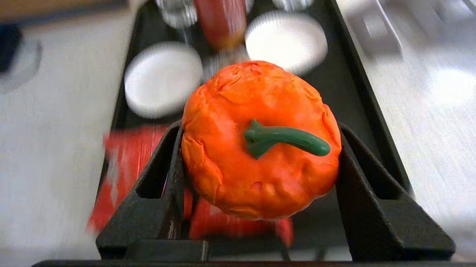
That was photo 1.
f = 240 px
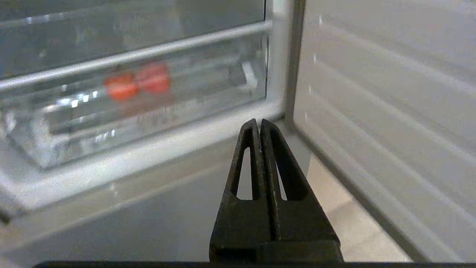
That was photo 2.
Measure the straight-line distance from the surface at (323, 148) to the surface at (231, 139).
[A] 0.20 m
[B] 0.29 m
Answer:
A
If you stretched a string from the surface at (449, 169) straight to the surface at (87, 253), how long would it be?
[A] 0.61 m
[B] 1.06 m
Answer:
A
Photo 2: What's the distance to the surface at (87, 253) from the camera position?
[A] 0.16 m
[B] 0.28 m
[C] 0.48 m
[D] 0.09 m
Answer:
C
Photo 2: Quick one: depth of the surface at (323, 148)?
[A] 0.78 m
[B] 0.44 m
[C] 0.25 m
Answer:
B
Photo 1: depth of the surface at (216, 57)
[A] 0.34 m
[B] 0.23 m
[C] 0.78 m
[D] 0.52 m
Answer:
A
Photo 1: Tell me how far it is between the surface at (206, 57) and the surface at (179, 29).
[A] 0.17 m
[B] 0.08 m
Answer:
B
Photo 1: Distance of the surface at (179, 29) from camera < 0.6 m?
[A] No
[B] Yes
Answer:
B
